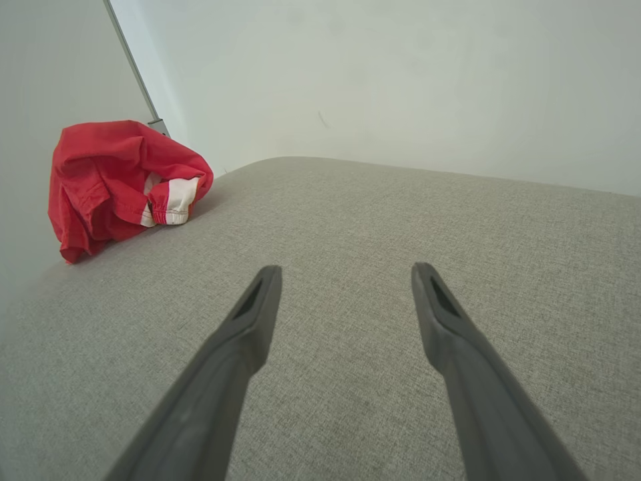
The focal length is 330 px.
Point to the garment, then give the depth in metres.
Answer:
(121, 184), 0.375 metres

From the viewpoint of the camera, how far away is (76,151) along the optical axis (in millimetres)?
346

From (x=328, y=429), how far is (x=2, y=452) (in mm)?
217

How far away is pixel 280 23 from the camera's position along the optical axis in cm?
63.1

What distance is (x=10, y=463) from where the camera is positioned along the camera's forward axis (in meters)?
0.20

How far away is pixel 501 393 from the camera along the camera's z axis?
61mm

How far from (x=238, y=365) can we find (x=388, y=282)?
0.16m

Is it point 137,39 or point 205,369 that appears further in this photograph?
point 137,39

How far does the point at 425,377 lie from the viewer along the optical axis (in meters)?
0.16

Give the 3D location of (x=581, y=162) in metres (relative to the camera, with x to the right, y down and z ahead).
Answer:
(0.354, -0.107, 0.404)

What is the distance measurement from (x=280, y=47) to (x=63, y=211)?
0.50 m

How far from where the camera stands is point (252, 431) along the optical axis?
0.551 feet

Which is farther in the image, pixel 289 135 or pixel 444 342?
pixel 289 135

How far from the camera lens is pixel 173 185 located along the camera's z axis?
395 millimetres

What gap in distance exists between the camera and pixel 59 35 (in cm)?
79.7

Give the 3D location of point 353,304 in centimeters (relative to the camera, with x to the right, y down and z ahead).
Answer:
(2.2, 4.3, 21.7)

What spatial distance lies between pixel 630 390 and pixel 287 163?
481 millimetres

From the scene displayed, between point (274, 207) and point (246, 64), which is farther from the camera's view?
point (246, 64)
